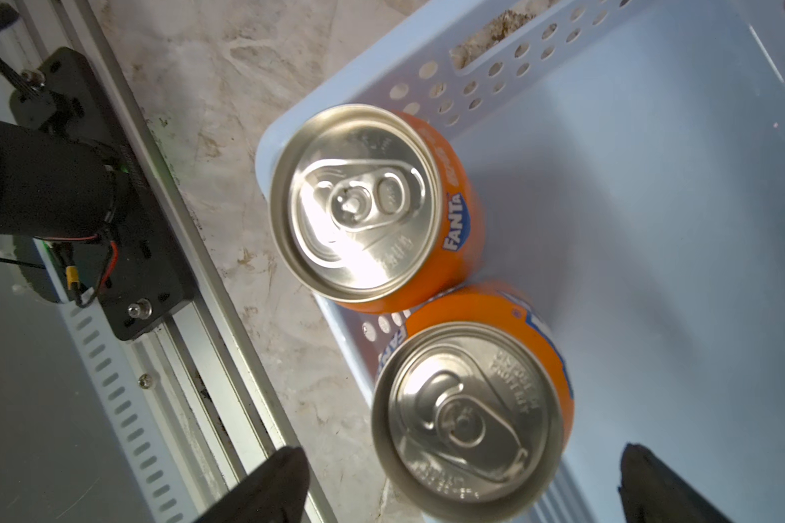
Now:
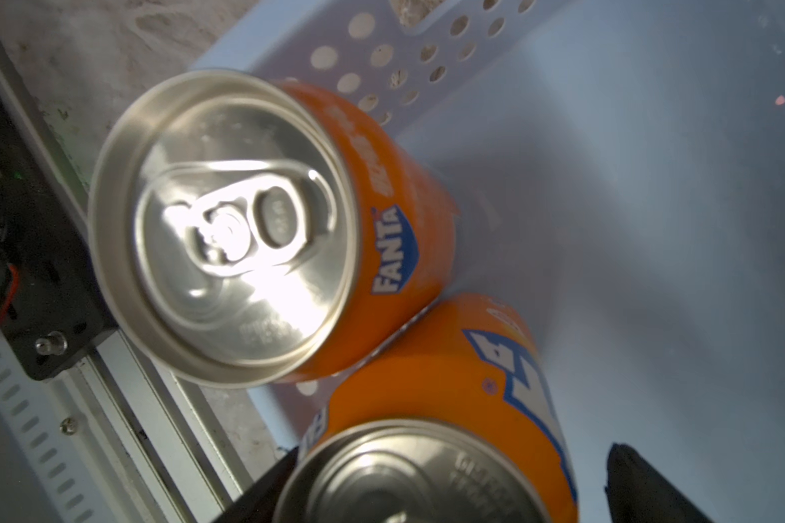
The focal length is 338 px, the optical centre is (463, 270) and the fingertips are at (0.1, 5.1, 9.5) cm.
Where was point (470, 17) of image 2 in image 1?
[504, 63]
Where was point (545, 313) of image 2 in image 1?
[552, 297]
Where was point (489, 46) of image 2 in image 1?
[516, 84]
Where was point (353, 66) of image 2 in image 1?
[417, 97]
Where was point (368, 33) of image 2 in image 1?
[431, 75]
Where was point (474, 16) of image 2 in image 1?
[507, 62]
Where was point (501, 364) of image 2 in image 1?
[523, 306]
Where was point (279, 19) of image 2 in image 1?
[375, 65]
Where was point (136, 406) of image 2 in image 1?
[201, 368]
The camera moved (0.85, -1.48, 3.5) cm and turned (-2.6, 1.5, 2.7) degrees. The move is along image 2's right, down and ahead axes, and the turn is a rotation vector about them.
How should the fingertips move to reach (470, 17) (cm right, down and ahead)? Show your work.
In image 1: (504, 63)
Lens distortion: small, but non-square pixels can throw off triangulation
Depth ≈ 12.6 cm
Right of the camera ≈ 0.3 cm
Down from the camera ≈ -8.8 cm
Offset = (right, down, depth) - fingertips = (0.3, -8.8, 12.6) - (0.1, 5.1, 9.5) = (0.2, -13.9, 3.1) cm
Would closing now pinch that exact spot? no
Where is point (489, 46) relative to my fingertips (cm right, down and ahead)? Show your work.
In image 1: (516, 84)
Lens distortion: small
Corrected for the turn = (516, 84) rotated by (2.6, -1.5, -2.7) degrees = (499, 62)
Disparity in y = 62 - 46 = 16 px
Pixels from centre = 62 - 270 = -208 px
Depth = (focal length × move down - pixels from centre × move ahead) / disparity = (338 × (-1.48) - (-208) × 3.5) / 16 = (-500.24 - (-728)) / 16 = 227.76 / 16 = 14.2 cm
Right of the camera ≈ 1.1 cm
Down from the camera ≈ -8.8 cm
Offset = (right, down, depth) - fingertips = (1.1, -8.8, 14.2) - (0.1, 5.1, 9.5) = (1.0, -13.9, 4.7) cm
Would closing now pinch that exact spot? no
